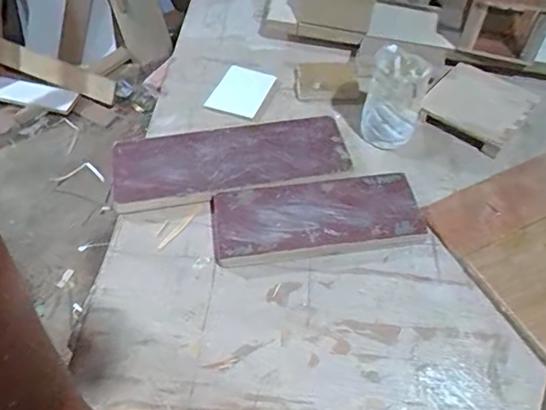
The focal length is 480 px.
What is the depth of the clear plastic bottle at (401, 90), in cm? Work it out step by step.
Opposite edges: (406, 51), (378, 148)
Real size ≈ 11.9 cm
Apparent size = √((406 − 378)² + (148 − 51)²) = 101 px
Depth = focal length × real size / apparent size = 480 × 11.9 / 101 = 56.6 cm
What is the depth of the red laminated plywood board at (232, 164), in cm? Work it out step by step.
Opposite edges: (112, 179), (344, 143)
Real size ≈ 27.9 cm
Apparent size = √((344 − 112)² + (179 − 143)²) = 235 px
Depth = focal length × real size / apparent size = 480 × 27.9 / 235 = 57.0 cm
